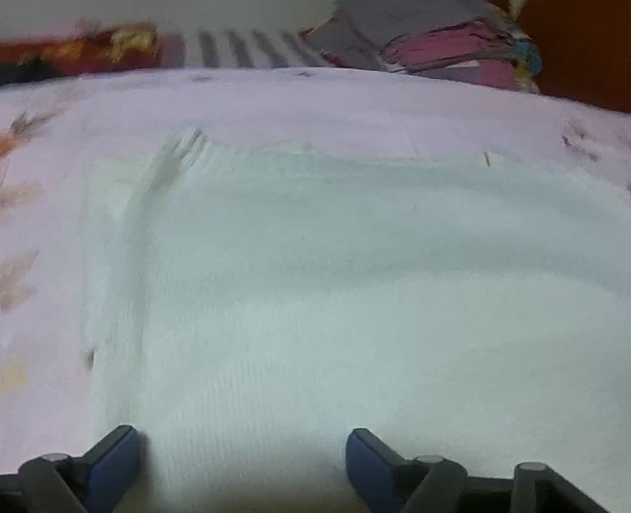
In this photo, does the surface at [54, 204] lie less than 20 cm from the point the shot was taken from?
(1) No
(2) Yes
1
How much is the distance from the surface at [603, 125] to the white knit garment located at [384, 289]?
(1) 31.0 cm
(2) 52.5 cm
2
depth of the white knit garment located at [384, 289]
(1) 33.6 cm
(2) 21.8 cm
2
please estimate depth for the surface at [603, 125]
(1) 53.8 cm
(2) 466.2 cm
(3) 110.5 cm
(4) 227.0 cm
1
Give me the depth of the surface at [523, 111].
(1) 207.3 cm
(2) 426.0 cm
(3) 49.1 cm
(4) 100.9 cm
3
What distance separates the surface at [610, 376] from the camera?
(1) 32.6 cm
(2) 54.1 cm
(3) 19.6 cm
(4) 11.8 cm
3
